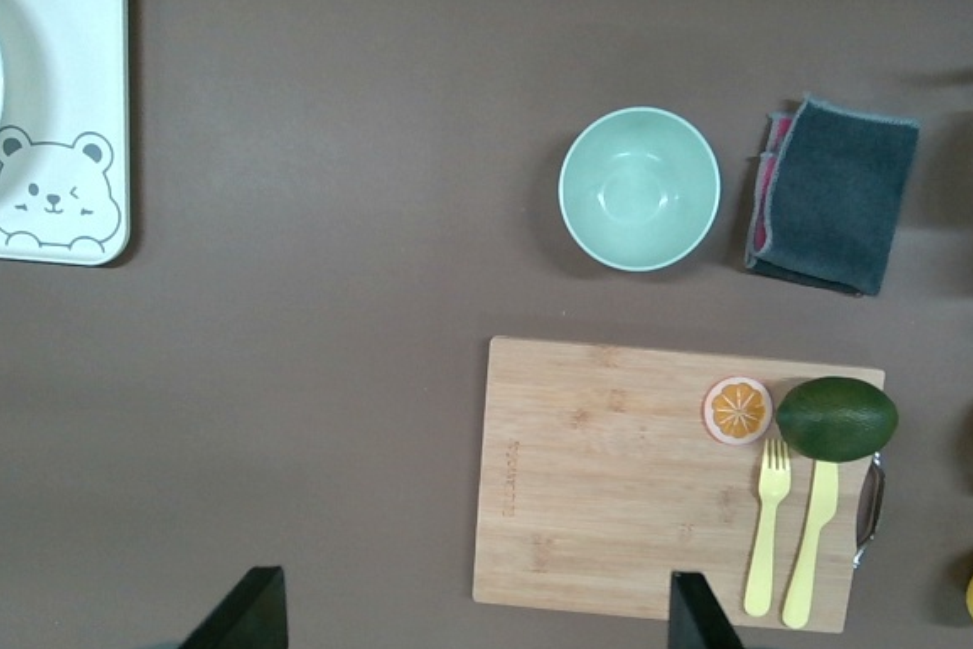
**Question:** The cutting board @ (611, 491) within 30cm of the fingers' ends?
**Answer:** No.

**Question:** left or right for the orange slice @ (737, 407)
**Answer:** Right.

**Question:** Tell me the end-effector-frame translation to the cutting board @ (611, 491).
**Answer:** 87mm right, 108mm down and 389mm forward.

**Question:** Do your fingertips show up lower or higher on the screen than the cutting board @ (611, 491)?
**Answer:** Lower.

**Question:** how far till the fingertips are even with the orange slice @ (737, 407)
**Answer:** 378mm.

